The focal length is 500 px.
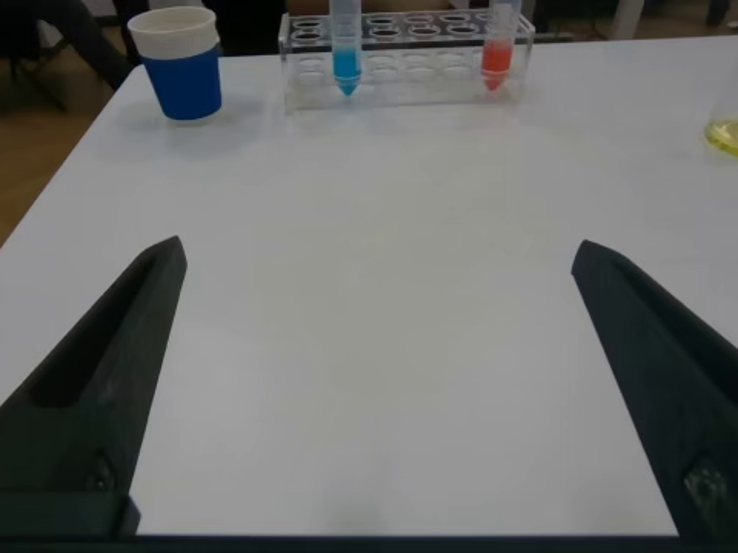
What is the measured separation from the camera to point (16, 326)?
284mm

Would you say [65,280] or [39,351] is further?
[65,280]

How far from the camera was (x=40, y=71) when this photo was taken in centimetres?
231.1

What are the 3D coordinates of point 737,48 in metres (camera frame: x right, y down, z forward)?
(0.450, -0.280, 0.629)

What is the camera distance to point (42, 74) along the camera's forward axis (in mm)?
2285

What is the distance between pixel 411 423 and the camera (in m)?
0.244

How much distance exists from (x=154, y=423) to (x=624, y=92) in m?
0.541

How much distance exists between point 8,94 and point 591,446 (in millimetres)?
2728

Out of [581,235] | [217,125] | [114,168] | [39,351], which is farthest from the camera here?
[217,125]

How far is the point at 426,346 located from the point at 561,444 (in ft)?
0.270

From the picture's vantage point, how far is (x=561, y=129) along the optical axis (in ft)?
1.535

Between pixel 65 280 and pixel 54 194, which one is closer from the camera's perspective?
pixel 65 280

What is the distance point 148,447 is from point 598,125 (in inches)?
18.18

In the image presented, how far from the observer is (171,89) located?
43.9 cm

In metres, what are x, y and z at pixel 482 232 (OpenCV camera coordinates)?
(0.079, -0.031, 0.354)

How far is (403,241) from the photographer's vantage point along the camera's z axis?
34.6 cm

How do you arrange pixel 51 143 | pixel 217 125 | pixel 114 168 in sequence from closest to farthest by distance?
pixel 114 168, pixel 217 125, pixel 51 143

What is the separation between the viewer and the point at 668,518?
0.214m

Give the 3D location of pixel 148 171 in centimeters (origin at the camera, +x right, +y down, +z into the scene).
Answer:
(-18.7, -8.9, 41.0)

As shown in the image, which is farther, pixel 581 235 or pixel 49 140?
pixel 49 140

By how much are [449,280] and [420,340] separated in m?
0.054

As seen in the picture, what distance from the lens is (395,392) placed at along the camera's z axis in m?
0.257

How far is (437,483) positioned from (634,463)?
0.091 metres
